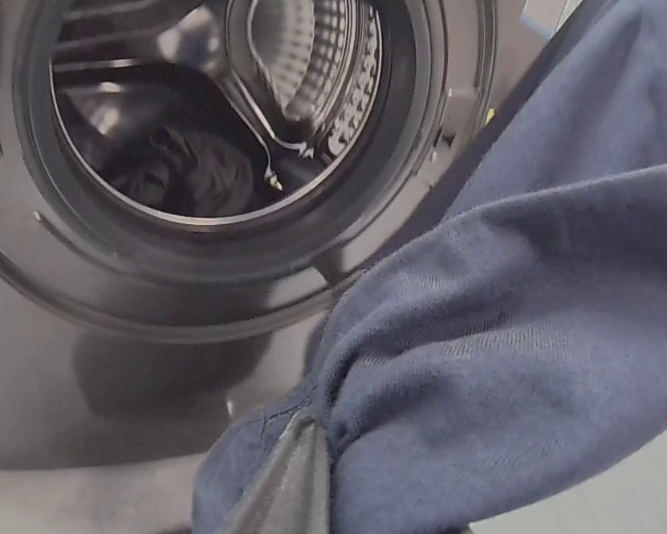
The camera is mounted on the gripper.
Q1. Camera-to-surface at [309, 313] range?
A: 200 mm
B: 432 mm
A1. B

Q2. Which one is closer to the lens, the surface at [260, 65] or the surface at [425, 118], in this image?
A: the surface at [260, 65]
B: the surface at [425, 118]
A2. B

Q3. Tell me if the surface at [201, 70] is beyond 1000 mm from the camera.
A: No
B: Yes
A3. A

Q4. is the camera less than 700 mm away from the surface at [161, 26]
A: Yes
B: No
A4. A

